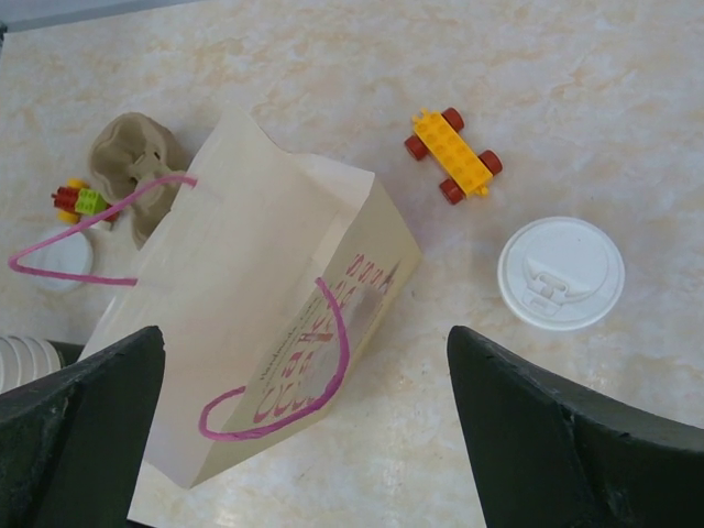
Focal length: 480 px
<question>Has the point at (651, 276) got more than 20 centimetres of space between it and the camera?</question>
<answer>Yes.</answer>
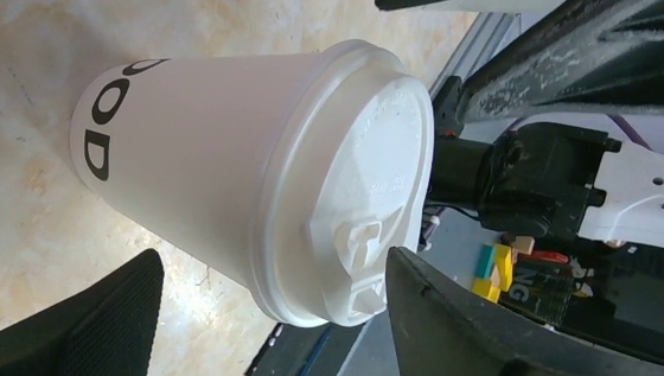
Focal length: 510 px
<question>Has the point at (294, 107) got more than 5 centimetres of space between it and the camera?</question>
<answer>Yes.</answer>
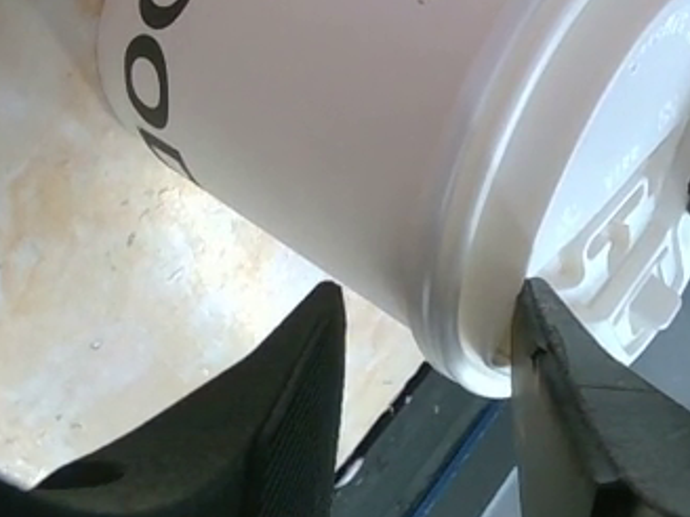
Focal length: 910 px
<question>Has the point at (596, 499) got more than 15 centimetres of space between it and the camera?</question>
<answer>No.</answer>
